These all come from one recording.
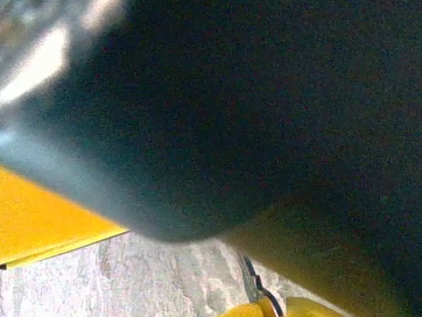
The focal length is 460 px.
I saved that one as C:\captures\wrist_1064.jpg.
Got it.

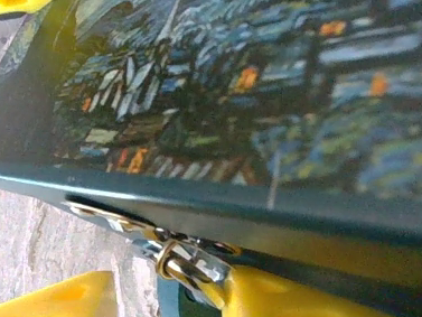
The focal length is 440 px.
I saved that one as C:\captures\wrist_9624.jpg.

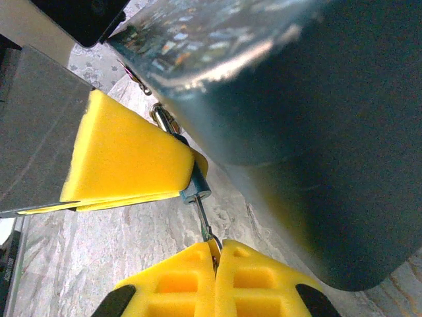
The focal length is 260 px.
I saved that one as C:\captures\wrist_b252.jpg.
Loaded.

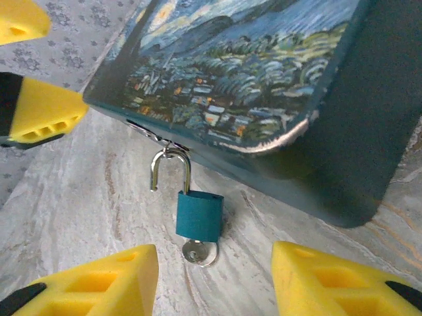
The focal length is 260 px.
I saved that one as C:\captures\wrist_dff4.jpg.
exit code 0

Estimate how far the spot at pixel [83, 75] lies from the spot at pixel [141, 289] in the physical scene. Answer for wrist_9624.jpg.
approx 9.7 cm
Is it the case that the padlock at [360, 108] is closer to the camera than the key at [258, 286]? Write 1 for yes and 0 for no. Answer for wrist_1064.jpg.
1
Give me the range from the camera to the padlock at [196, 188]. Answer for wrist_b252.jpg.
9.2 cm, roughly.
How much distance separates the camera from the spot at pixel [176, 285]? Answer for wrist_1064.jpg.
The depth is 16.3 cm.
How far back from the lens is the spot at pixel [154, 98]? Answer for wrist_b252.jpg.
It's 33.5 cm away.
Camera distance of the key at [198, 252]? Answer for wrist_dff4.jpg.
I'd say 14.6 cm.
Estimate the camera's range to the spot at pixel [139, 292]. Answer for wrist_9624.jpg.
Approximately 15.7 cm.
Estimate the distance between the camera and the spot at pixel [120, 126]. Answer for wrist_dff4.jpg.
30.4 cm, roughly.
